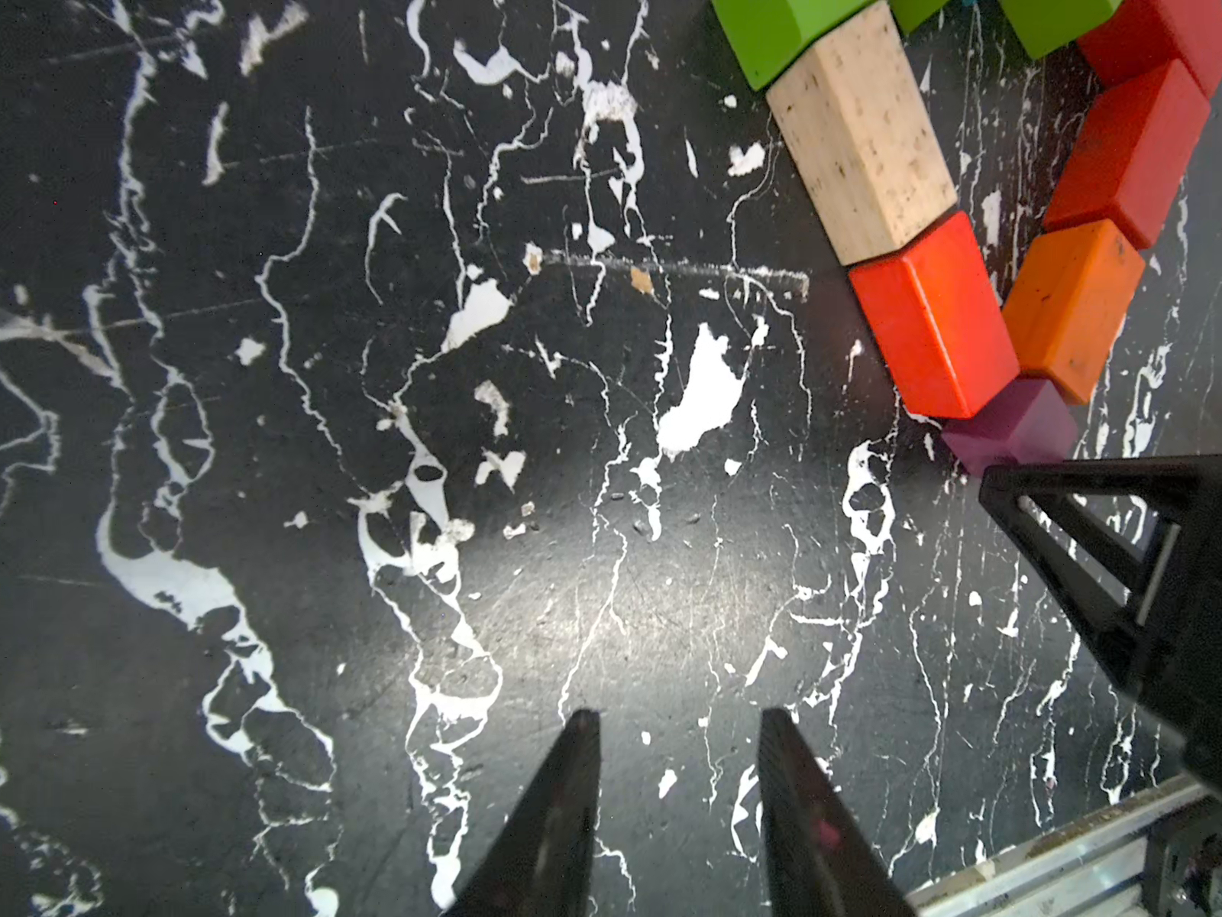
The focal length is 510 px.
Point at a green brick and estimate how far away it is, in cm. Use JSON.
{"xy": [1042, 33], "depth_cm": 19.6}
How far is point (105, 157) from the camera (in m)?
0.115
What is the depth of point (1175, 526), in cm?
13.1
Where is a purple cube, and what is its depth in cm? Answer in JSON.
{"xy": [1022, 431], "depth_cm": 18.4}
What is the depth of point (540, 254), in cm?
15.0
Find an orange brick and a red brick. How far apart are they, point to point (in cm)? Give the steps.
Orange brick: at (1083, 269), depth: about 19.0 cm
Red brick: at (1144, 122), depth: about 19.3 cm
Gap in the image plane: about 5.9 cm
Depth gap = 19.3 - 19.0 = 0.3 cm
Straight-line distance = sqrt(gap in the image plane^2 + depth gap^2) = sqrt(5.9^2 + 0.3^2) = 5.9 cm
